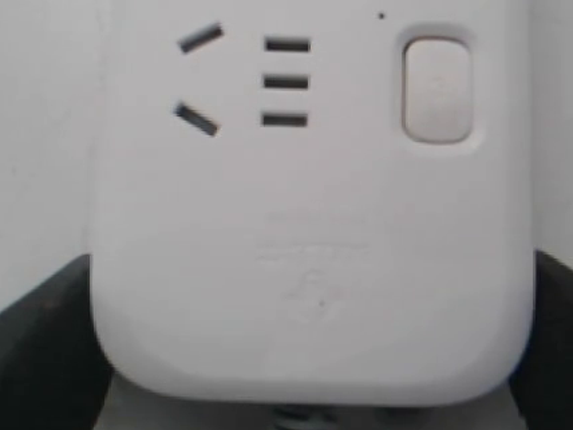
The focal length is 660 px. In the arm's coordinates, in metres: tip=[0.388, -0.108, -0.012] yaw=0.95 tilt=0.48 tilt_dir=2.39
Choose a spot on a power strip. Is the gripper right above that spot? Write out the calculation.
Power strip: at (308, 208)
Going straight down, the gripper lands at: (314, 326)
Gap right in the image ~ -0.003 m
Gap up in the image ~ 0.021 m
Image right, in the arm's axes = (cos(yaw), sin(yaw)) = (cos(0.95), sin(0.95)) = (0.582, 0.813)
Image up, in the arm's axes = (-sin(yaw), cos(yaw)) = (-0.813, 0.582)
Move = gap right * image right + gap up * image up = -0.003 * (0.582, 0.813) + 0.021 * (-0.813, 0.582) = (-0.019, 0.010) m
Goal = tip + move = (0.388, -0.108) + (-0.019, 0.010) = (0.369, -0.098) m
Distance to move = sqrt((-0.019)**2 + 0.010**2) = 0.021 m
Lined up (within 0.02 m)? 0.021 >= 0.02, so no
